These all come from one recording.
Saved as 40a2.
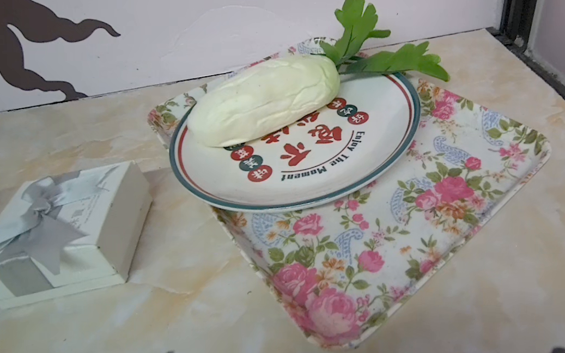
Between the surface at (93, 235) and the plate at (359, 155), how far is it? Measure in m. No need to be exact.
0.18 m
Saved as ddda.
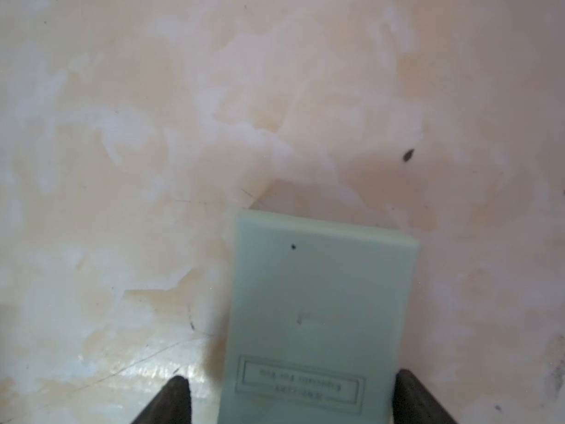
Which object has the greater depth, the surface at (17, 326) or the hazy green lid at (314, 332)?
The surface at (17, 326)
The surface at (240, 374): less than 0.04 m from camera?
No
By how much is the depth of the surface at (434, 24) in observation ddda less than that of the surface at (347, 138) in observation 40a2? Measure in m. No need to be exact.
0.21 m
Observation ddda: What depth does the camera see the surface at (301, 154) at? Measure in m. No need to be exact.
0.10 m
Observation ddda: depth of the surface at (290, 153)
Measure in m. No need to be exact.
0.10 m
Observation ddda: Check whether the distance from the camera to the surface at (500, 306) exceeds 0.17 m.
No
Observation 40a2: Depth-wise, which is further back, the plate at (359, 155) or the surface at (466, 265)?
The plate at (359, 155)
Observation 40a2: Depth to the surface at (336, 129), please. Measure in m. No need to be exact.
0.32 m
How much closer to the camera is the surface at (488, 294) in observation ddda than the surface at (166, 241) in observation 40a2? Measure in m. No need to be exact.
0.18 m
